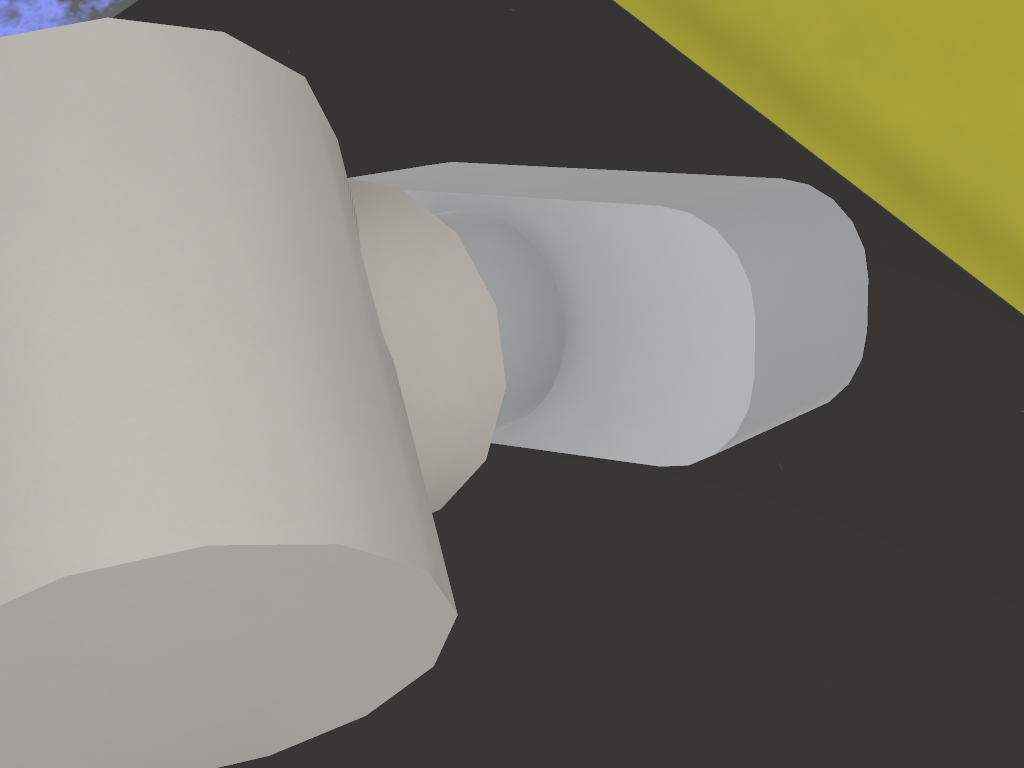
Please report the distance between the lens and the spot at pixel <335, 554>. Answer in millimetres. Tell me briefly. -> Roughly 323 millimetres.
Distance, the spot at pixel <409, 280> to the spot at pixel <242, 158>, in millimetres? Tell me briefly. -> Approximately 51 millimetres.
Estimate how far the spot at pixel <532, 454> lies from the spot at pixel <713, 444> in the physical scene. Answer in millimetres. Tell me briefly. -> roughly 552 millimetres
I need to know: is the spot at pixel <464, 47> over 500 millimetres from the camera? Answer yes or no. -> Yes
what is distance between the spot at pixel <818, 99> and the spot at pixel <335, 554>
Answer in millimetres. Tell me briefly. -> About 834 millimetres, straight-line.
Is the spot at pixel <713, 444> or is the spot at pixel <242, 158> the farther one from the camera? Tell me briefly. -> The spot at pixel <713, 444> is further.
